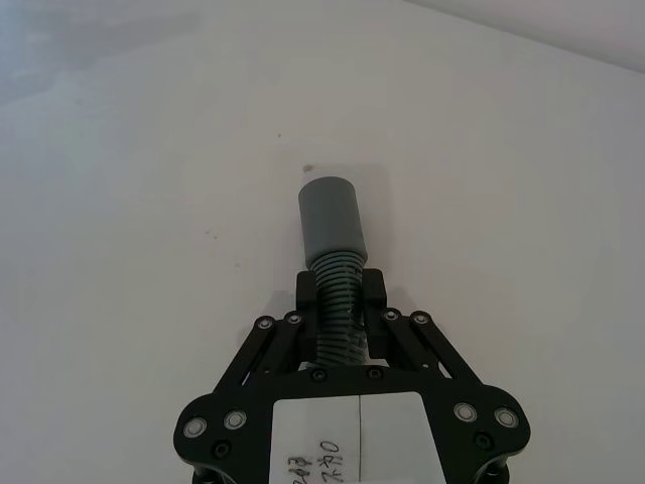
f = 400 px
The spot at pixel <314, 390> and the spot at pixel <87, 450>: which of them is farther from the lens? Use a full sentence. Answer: In this photo, of the spot at pixel <314, 390> and the spot at pixel <87, 450>, the more distant one is the spot at pixel <87, 450>.
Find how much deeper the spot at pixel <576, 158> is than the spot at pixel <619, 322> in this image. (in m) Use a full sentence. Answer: In this image, the spot at pixel <576, 158> is behind the spot at pixel <619, 322> by roughly 0.036m.
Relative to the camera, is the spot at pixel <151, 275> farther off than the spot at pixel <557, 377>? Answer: yep
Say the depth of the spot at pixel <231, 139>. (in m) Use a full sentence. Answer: Relative to the camera, the spot at pixel <231, 139> sits at a depth of 0.224m.
